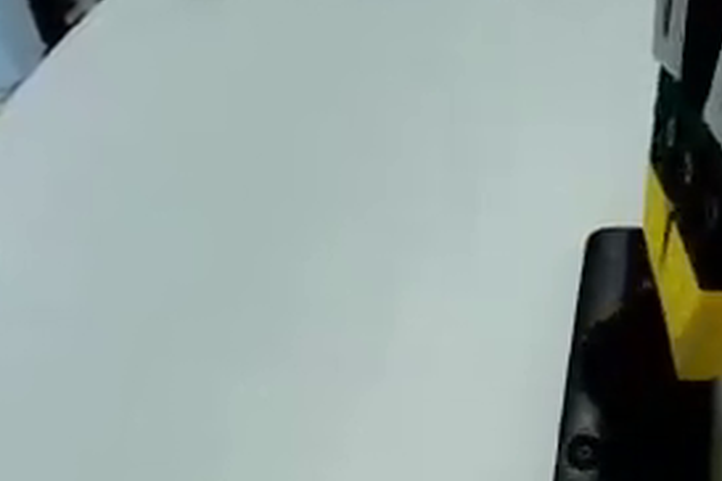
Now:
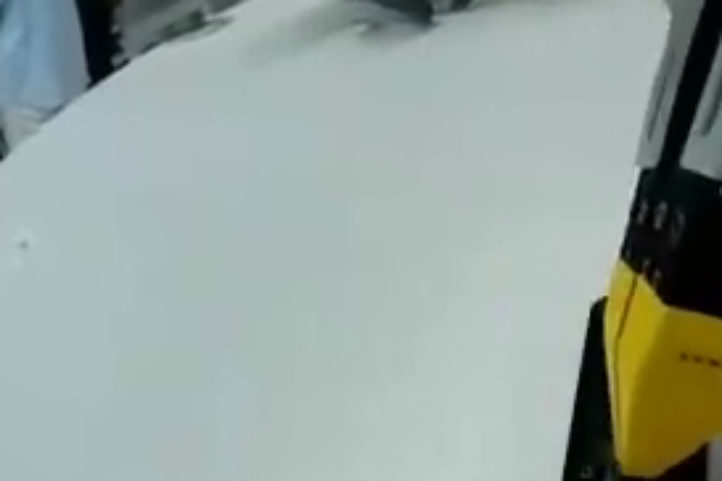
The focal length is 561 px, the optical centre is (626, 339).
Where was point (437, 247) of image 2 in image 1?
[400, 194]
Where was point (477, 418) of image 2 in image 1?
[458, 402]
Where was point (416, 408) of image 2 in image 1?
[394, 395]
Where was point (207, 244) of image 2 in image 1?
[168, 224]
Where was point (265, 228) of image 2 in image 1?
[223, 196]
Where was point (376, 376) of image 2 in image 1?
[350, 361]
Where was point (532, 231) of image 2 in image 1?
[503, 163]
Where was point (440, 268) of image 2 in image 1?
[405, 221]
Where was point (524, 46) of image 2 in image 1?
out of view
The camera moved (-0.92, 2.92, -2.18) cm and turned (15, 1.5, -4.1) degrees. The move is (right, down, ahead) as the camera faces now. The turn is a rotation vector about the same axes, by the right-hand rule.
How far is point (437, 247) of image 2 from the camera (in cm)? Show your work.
Match in image 1: (400, 194)
Lens distortion: too large to triangulate
Estimated depth ≈ 21.9 cm
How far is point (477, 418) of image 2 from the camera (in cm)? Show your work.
Match in image 1: (458, 402)
Lens distortion: small
Without the rotation = (458, 402) rotated by (-15, -1.5, 4.1) degrees = (420, 546)
Parallax in y = 546 − 418 = 128 px
Pixels from centre = 546 − 339 = 207 px
Depth = (focal length × move down − pixels from centre × move ahead) / parallax = (561 × 2.92 − 207 × (-2.18)) / 128 = (1638.12 − (-451.26)) / 128 = 2089.38 / 128 = 16.3 cm
